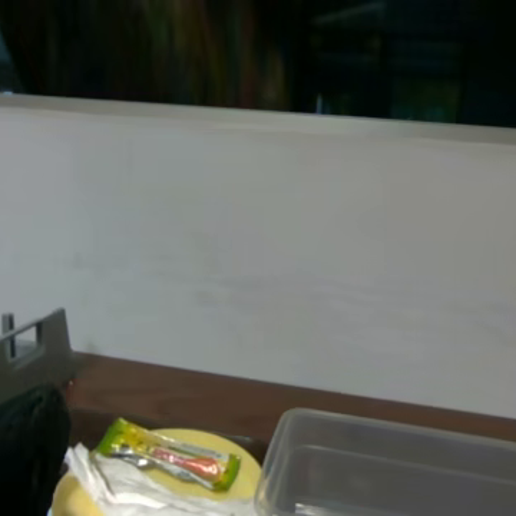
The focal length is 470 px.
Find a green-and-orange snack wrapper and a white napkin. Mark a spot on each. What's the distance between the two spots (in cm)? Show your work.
Green-and-orange snack wrapper: pixel (198, 465), depth ≈ 45.9 cm
White napkin: pixel (128, 495), depth ≈ 40.5 cm
Gap in the image plane ≈ 5.1 cm
Depth gap = 45.9 − 40.5 = 5.4 cm
Straight-line distance = √(gap in the image plane² + depth gap²) = √(5.1² + 5.4²) = 7.4 cm
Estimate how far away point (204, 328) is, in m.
0.671
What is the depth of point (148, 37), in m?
0.655
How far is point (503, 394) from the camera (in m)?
0.620
